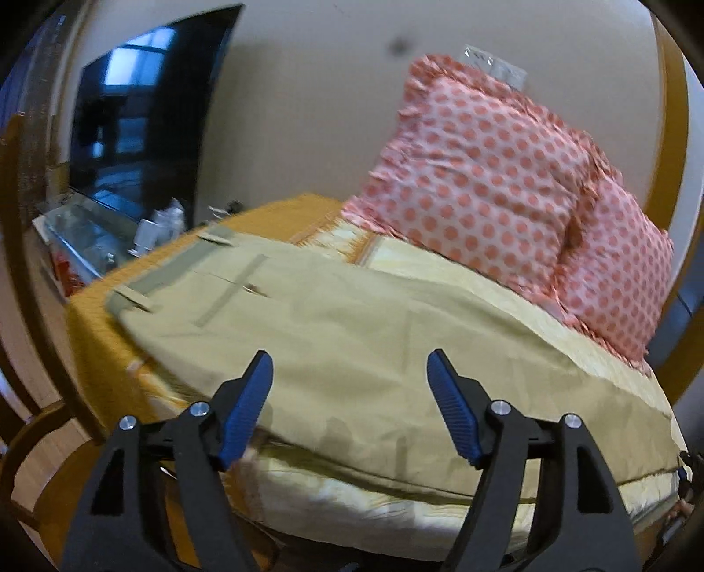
<question>Please identify which of the spot at pixel (246, 152) and the spot at pixel (159, 214) is nearest the camera.</question>
<answer>The spot at pixel (159, 214)</answer>
<question>Judging from the image, how far is the spot at pixel (246, 152) from the spot at pixel (345, 81), in cm? No need to be exact. Don't use digits.</question>
<answer>Thirty-five centimetres</answer>
<question>Let me know the depth of the spot at pixel (339, 258). [cm] No need to be exact. Don't use digits.</question>
<answer>Thirty-nine centimetres</answer>
<question>What's the distance to the spot at pixel (267, 461) from the camera position, in cm? No need to be exact. Don't use digits.</question>
<answer>Thirteen centimetres</answer>
<question>How far is the spot at pixel (198, 102) from where the picture was taken, in cm? No need to be exact. Don't use digits.</question>
<answer>Forty-seven centimetres</answer>
<question>In this image, which is closer: the spot at pixel (345, 81) or the spot at pixel (473, 107)?</question>
<answer>The spot at pixel (473, 107)</answer>
<question>Length of the straight line joining the spot at pixel (159, 214) and the spot at pixel (198, 102), in cm? No need to be exact. Don't use digits.</question>
<answer>Thirty-one centimetres</answer>
